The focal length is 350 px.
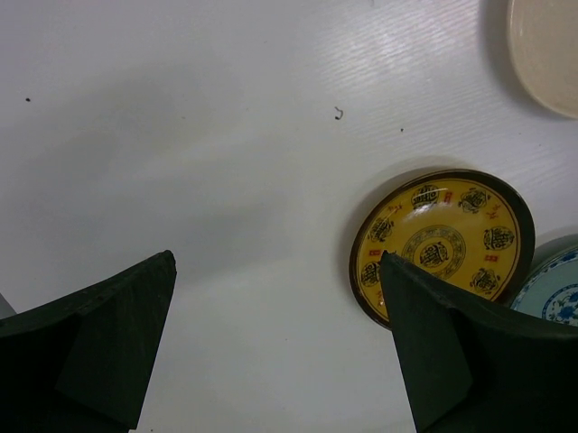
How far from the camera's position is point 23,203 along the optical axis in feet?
0.872

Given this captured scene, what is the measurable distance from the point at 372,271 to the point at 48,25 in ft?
0.951

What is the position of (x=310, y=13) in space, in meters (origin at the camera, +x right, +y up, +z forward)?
(0.012, 0.133, 0.230)

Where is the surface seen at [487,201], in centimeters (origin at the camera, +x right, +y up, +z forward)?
(15.4, 1.2, 27.8)

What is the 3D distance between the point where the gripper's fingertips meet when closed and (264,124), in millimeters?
136

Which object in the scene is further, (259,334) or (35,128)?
(259,334)

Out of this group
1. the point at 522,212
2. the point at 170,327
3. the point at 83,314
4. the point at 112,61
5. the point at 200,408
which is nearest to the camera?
the point at 83,314

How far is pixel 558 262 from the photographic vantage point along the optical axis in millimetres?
304

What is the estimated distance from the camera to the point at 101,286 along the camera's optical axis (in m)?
0.105

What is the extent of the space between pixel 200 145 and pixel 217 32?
76mm

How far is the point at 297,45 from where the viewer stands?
0.777 ft

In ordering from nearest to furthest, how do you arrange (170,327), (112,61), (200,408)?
(112,61) < (170,327) < (200,408)

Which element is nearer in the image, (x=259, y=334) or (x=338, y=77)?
(x=338, y=77)

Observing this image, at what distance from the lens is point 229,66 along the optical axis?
23.9 centimetres

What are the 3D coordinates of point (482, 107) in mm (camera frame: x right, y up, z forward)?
(140, 80, 258)

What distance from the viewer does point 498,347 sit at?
0.211ft

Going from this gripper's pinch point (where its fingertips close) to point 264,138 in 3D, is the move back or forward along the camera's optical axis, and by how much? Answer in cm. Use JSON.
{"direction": "forward", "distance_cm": 10.9}

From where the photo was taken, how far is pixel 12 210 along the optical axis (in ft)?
0.877

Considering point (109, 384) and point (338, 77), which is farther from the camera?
point (338, 77)

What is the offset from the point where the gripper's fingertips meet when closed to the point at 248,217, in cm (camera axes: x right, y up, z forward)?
(-2.8, 1.8, 13.0)

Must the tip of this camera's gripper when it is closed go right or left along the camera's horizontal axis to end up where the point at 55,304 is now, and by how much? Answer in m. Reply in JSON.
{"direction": "left", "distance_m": 0.056}

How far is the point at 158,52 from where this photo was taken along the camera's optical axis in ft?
0.768

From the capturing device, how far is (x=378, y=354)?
1.104 ft

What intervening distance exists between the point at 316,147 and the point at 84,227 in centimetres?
19.1

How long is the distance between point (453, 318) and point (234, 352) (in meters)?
0.280

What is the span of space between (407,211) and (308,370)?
0.591 feet

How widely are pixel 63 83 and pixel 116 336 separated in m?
0.213
